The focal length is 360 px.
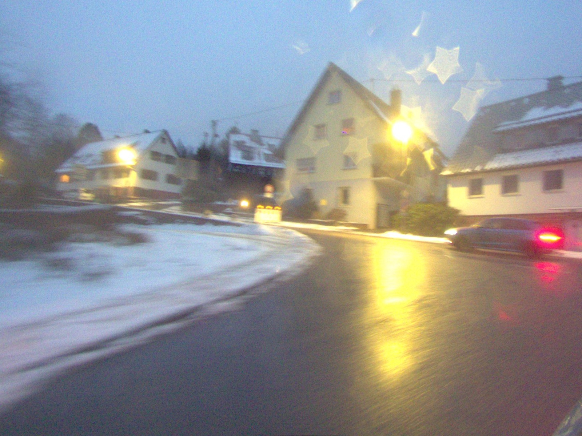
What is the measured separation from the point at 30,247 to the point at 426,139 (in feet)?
106

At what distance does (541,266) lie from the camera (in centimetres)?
977

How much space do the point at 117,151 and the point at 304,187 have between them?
115ft

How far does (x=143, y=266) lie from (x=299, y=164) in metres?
26.1

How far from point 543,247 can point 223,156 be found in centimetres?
1117

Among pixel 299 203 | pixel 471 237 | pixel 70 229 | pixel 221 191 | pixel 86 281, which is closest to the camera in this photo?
pixel 86 281

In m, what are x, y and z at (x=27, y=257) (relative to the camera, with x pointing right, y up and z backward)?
(-4.65, -0.67, -6.63)

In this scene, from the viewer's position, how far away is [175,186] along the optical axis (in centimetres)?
5502

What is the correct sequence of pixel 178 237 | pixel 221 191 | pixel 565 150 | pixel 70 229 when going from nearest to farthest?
pixel 70 229 → pixel 178 237 → pixel 565 150 → pixel 221 191

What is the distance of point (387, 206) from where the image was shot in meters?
29.0

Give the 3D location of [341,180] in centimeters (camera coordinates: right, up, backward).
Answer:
(417, 298, -2934)

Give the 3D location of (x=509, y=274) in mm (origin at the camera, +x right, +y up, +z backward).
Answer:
(5065, -1254, -8137)

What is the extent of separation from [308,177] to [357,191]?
16.6 feet

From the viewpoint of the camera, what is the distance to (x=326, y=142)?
3055cm

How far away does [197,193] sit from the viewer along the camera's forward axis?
40.9 metres

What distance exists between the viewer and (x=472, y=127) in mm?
24189

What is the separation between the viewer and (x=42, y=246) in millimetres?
7085

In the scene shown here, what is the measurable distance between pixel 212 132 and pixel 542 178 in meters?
17.8

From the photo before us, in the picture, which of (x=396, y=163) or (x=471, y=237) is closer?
(x=471, y=237)

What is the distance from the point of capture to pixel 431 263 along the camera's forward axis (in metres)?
9.58

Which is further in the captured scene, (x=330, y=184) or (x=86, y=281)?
(x=330, y=184)

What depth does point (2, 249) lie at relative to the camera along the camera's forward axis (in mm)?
6399

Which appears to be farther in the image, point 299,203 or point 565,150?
point 299,203
